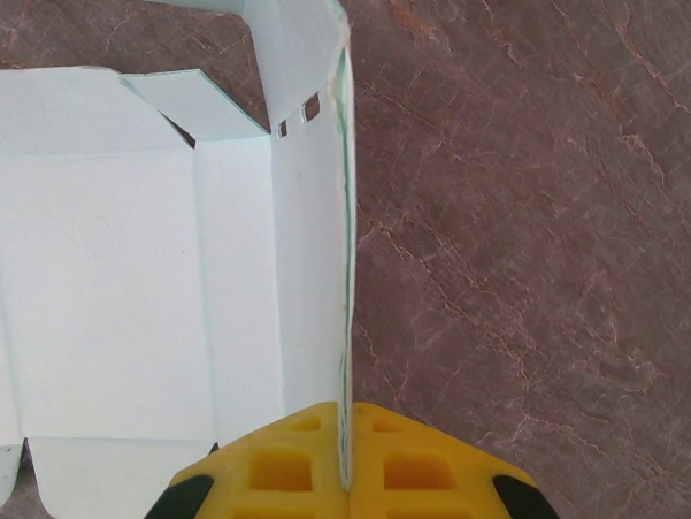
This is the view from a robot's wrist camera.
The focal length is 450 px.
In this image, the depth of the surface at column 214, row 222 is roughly 22 centimetres.
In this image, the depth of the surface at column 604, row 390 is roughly 27 centimetres.
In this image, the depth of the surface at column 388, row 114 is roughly 25 centimetres.
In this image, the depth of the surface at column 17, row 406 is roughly 23 centimetres.
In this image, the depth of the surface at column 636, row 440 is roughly 28 centimetres.
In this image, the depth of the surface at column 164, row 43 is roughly 23 centimetres.
